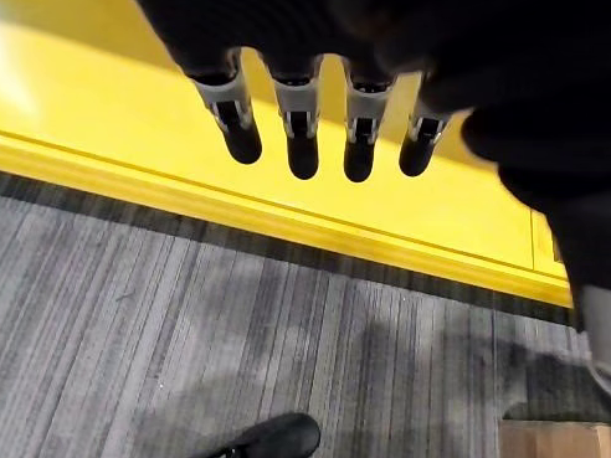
Q1. Estimate the true distance between the spot at pixel (x=289, y=416) and the spot at pixel (x=588, y=289).
A1. Approximately 44.0 cm.

Q2. Estimate the true distance between the spot at pixel (x=37, y=446) and the spot at pixel (x=297, y=340).
A2. Approximately 31.9 cm.

Q3. Estimate the true distance between the spot at pixel (x=204, y=97) and the spot at pixel (x=319, y=312).
A3. Approximately 46.4 cm.

Q4. Check which of the spot at pixel (x=588, y=289) and the spot at pixel (x=319, y=312) is farther from the camera.
A4. The spot at pixel (x=319, y=312).

Q5. Which is nearer in depth, the spot at pixel (x=313, y=66) or the spot at pixel (x=297, y=340)?
A5. The spot at pixel (x=313, y=66).

